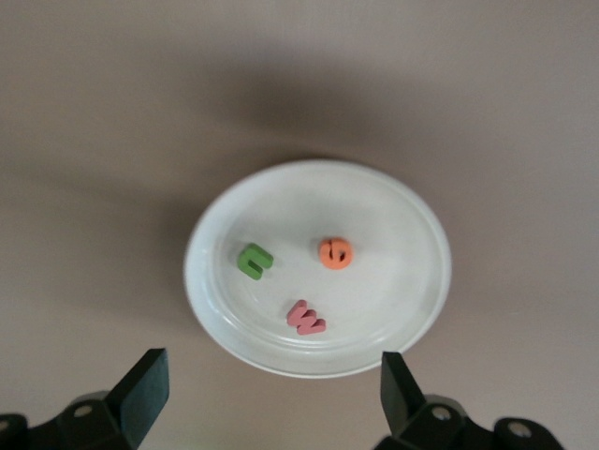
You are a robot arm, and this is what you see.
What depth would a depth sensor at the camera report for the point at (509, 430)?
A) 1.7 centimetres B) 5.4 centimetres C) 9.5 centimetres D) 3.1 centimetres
C)
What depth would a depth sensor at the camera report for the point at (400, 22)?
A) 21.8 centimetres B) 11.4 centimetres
A)
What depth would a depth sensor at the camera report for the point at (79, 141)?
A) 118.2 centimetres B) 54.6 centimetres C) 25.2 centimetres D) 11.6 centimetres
C)
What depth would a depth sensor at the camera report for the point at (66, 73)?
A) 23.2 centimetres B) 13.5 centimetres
A)
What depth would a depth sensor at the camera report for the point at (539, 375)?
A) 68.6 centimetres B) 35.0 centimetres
B)
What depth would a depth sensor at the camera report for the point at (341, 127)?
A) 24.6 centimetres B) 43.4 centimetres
A)
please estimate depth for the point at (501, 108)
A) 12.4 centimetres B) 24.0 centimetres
B)
